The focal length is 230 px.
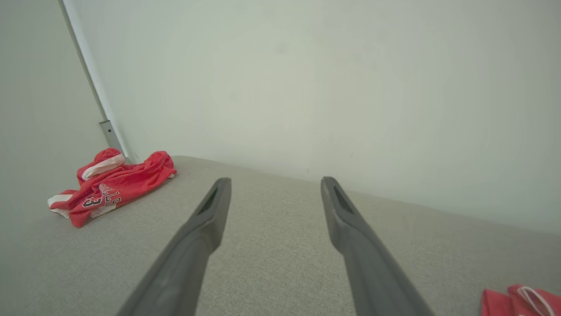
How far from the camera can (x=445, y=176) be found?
470 millimetres

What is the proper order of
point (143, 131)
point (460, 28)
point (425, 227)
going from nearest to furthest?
point (425, 227) < point (460, 28) < point (143, 131)

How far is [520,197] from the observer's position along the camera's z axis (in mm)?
415

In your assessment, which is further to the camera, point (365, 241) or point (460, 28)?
point (460, 28)

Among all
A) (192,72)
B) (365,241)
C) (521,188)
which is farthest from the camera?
(192,72)

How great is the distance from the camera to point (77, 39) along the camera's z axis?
0.898 meters

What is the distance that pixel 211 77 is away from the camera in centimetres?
67.1

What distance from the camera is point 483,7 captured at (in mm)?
342

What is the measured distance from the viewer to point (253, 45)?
0.565 meters

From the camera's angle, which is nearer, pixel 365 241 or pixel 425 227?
pixel 365 241

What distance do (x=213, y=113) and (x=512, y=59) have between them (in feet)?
2.300

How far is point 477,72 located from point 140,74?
0.978 metres

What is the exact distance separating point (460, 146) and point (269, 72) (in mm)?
449

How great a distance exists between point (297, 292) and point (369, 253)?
199 millimetres

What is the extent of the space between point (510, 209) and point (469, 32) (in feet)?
1.163

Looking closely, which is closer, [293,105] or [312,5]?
[312,5]

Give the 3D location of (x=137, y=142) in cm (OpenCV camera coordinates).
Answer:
(-65.3, -6.9, 102.9)

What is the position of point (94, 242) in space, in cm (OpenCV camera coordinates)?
(-27.6, 12.6, 32.9)

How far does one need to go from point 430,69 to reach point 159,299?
0.509 m

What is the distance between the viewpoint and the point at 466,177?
0.451 metres

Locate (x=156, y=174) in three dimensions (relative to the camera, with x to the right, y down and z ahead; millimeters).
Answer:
(-253, 34, 463)

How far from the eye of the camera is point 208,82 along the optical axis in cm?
68.1

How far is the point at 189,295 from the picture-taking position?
0.215 ft
